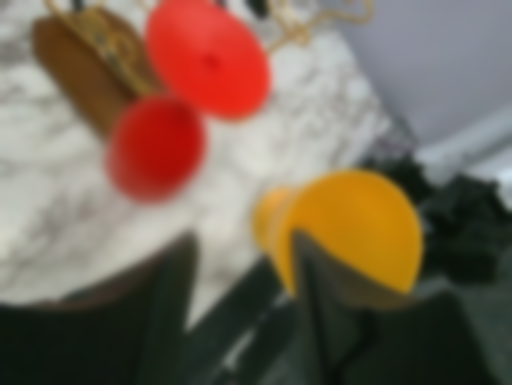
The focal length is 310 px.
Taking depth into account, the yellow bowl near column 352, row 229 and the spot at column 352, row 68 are 0.66 metres apart.
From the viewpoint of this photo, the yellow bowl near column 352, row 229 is 0.20 metres away.
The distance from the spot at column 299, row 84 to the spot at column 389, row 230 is 0.51 metres.
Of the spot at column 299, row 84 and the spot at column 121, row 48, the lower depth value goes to the spot at column 121, row 48.
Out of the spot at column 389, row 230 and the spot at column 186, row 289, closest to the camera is the spot at column 186, row 289.
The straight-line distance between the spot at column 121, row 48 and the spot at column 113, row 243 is 0.26 metres.
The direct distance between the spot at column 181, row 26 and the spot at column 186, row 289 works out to 0.13 metres.
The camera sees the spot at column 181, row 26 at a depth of 0.17 metres.
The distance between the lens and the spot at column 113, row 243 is 0.38 metres.
